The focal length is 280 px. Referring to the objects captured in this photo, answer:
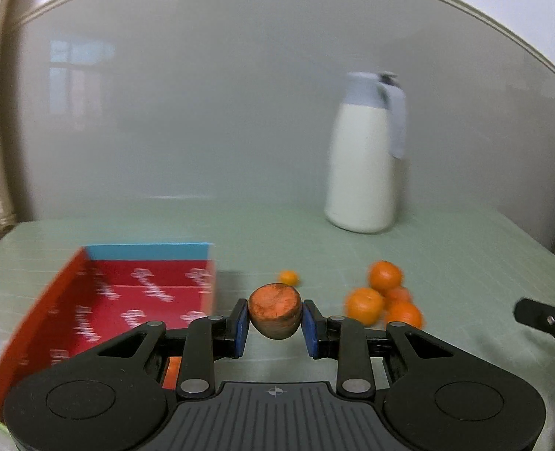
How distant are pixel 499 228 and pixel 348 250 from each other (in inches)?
17.31

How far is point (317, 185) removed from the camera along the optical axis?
554mm

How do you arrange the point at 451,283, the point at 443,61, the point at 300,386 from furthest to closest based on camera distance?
the point at 443,61 → the point at 451,283 → the point at 300,386

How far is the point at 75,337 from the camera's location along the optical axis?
0.21m

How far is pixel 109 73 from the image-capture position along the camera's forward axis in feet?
1.37

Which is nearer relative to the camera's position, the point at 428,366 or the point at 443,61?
the point at 428,366

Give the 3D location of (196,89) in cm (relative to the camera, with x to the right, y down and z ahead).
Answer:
(-15.1, -25.7, 45.7)

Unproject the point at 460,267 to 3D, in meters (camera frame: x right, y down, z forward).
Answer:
(0.289, 0.062, 0.361)

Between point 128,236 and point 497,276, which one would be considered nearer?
point 497,276

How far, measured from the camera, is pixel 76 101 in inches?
16.78

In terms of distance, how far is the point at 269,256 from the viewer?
38.6cm

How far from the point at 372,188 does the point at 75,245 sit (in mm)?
511

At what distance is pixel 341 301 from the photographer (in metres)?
0.30

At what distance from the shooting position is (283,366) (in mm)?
218

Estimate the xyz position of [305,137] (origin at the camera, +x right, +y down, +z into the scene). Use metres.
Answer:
(0.054, -0.170, 0.514)

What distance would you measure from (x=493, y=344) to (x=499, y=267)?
20.9cm

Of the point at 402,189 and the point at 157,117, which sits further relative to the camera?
the point at 402,189

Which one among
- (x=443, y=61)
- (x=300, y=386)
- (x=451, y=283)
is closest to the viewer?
(x=300, y=386)

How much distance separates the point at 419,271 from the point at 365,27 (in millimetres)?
470

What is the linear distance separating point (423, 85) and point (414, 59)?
6.1 centimetres

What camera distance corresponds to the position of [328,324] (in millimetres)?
105

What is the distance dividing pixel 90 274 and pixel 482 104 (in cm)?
85.1

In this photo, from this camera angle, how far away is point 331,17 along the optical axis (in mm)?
418
